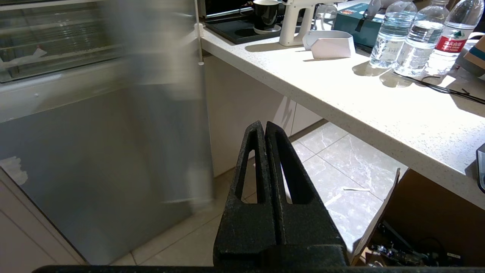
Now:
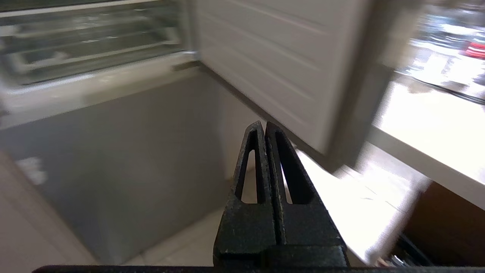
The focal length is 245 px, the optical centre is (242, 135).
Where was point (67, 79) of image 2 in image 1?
[48, 77]
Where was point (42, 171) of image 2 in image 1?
[24, 171]
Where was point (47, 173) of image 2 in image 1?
[27, 172]
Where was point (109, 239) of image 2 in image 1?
[97, 238]
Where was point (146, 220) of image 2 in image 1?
[135, 218]
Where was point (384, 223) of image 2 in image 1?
[369, 214]
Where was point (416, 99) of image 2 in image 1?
[393, 92]
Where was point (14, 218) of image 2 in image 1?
out of view
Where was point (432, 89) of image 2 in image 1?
[408, 82]
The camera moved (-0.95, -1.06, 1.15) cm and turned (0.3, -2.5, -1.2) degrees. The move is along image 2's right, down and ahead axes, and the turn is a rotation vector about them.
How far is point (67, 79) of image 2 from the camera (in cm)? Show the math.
Match in image 1: (48, 77)
Lens distortion: small
Corrected for the turn = (48, 77) rotated by (-0.3, 2.5, 1.2) degrees = (66, 76)
Shift in y = 76 - 79 = -3 px, too small to triangulate
Depth by eye: about 64.5 cm
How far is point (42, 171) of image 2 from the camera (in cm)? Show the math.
Match in image 1: (24, 171)
Lens distortion: small
Corrected for the turn = (24, 171) rotated by (-0.3, 2.5, 1.2) degrees = (42, 167)
Shift in y = 167 - 171 = -4 px, too small to triangulate
Depth by eye: about 65.4 cm
